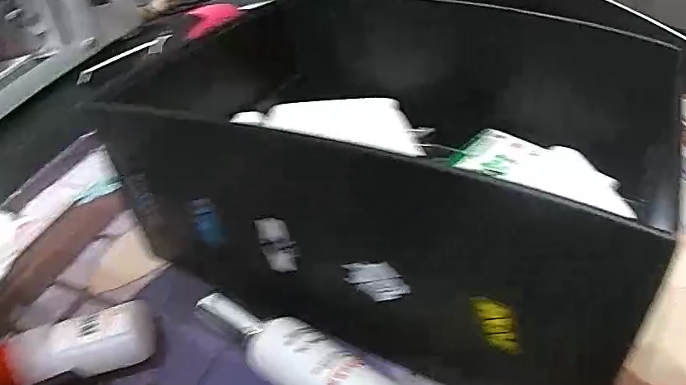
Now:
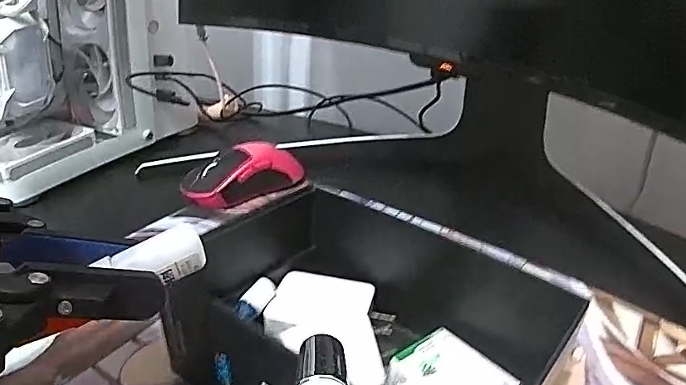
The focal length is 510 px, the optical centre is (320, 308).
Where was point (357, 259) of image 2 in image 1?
[361, 70]
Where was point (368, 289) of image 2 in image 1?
[389, 103]
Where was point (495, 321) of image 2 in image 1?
[559, 99]
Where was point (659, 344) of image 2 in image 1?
out of view
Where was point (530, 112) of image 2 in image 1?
out of view
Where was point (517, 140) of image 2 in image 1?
out of view
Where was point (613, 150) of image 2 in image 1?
out of view
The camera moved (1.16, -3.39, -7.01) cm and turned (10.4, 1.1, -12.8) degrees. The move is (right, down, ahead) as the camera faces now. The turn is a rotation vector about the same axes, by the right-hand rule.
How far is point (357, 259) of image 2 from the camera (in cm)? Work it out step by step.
Match in image 1: (361, 70)
Lens distortion: too large to triangulate
Depth by eye ≈ 29.9 cm
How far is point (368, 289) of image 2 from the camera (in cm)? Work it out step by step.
Match in image 1: (389, 103)
Lens distortion: too large to triangulate
Depth by eye ≈ 29.3 cm
